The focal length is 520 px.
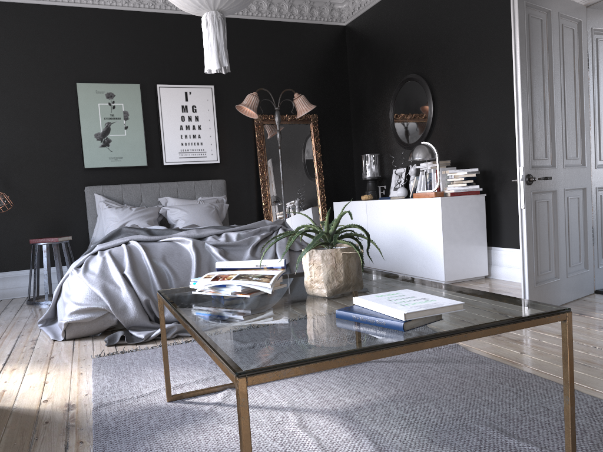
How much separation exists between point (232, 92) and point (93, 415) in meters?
5.57

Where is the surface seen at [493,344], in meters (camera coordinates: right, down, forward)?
(1.17, 0.66, 3.19)

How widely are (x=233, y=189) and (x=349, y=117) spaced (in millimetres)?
2151

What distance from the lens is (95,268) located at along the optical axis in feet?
13.7

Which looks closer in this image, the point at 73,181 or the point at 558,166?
the point at 558,166

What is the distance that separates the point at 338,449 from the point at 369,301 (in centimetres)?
67

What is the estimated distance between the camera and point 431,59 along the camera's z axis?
611 centimetres

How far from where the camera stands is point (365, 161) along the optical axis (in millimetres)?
7146

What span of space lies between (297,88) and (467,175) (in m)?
3.31

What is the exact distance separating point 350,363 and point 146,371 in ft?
6.90

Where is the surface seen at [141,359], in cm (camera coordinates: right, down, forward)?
(-102, 79, 335)

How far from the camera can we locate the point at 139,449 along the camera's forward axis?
6.87ft

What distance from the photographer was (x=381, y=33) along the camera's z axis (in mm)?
7012

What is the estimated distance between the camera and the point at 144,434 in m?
2.23

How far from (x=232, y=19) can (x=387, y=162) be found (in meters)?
2.93

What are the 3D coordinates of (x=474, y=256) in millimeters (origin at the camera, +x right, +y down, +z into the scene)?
(1765, 209, 5333)

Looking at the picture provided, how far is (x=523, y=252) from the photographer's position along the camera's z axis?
12.3 feet

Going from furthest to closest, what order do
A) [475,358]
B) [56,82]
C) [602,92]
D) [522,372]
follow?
[56,82] → [602,92] → [475,358] → [522,372]

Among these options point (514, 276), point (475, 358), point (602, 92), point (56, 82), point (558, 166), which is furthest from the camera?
point (56, 82)

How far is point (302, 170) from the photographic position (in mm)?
7628

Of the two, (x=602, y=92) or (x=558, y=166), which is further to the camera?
(x=602, y=92)

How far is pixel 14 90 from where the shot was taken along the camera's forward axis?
20.5ft
